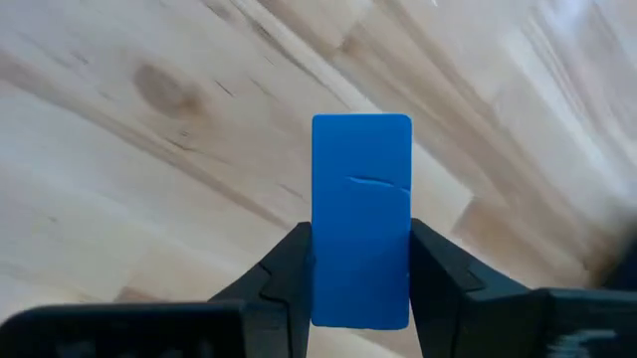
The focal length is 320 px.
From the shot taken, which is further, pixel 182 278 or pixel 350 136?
pixel 182 278

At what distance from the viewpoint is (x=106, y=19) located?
0.482 ft

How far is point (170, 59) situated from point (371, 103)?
0.369 feet

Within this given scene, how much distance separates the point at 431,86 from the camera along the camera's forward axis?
0.207 m

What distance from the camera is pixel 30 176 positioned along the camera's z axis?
0.495ft

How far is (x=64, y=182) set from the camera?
15.6cm

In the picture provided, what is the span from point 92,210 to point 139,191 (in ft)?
0.079

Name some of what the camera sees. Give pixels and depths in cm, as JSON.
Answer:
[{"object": "blue bar", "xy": [362, 219], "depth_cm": 9.1}]

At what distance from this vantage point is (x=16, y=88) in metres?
0.143

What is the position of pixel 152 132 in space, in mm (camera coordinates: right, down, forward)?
(-87, -24, 163)

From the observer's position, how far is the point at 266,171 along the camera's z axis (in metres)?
0.186

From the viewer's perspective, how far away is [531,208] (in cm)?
25.9

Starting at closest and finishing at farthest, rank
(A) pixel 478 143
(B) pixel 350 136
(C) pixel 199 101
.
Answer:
(B) pixel 350 136 → (C) pixel 199 101 → (A) pixel 478 143

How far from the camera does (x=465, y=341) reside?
0.057m

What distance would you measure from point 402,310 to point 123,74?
160mm

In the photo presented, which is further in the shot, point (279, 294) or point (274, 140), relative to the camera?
point (274, 140)

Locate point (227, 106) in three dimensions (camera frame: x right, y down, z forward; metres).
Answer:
(-0.052, -0.039, 0.171)

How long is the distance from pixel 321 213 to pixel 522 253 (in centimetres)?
24.7
